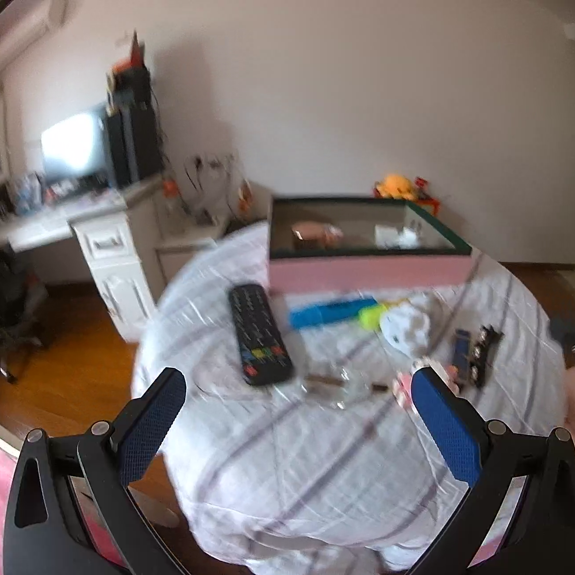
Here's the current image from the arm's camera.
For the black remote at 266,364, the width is 41 millimetres.
